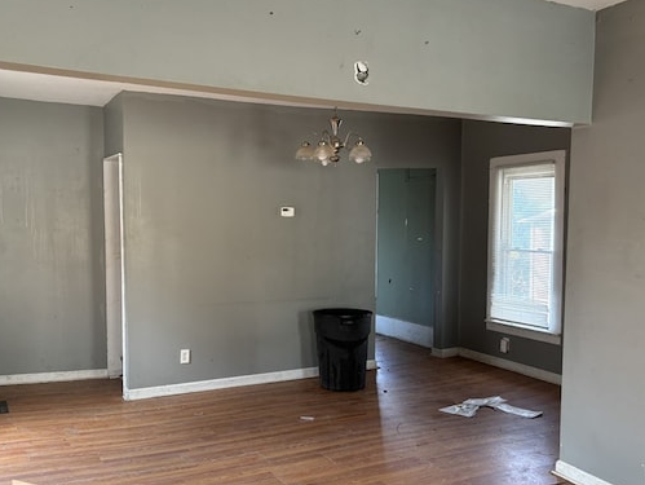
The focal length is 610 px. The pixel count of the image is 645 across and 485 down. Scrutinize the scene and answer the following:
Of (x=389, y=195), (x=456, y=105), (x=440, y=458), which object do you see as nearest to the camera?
(x=456, y=105)

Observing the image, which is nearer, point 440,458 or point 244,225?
point 440,458

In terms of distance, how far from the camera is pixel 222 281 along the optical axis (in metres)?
5.30

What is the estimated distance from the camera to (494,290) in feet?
20.6

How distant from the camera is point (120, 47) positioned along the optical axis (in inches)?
85.9

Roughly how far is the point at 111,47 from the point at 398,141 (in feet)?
14.1

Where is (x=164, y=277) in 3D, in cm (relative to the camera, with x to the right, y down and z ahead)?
(-133, 29, 505)

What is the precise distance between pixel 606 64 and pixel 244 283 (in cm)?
330

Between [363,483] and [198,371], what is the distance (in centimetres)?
220

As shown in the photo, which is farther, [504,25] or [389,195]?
[389,195]

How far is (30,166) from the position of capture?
5.33 m

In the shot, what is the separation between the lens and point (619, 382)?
327 centimetres

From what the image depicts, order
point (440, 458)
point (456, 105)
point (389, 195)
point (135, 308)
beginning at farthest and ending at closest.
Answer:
1. point (389, 195)
2. point (135, 308)
3. point (440, 458)
4. point (456, 105)

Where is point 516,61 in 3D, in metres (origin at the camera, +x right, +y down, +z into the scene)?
(0.97, -0.91, 3.13)

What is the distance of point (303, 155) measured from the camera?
4.89 m

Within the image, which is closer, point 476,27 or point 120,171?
point 476,27

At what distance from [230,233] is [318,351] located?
131 centimetres

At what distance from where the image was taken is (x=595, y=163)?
11.2 feet

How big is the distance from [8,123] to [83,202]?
915 millimetres

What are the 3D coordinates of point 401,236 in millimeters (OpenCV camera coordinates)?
(959, -77, 7473)

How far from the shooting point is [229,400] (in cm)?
498

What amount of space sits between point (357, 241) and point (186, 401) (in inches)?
87.5

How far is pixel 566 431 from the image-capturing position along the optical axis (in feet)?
11.8
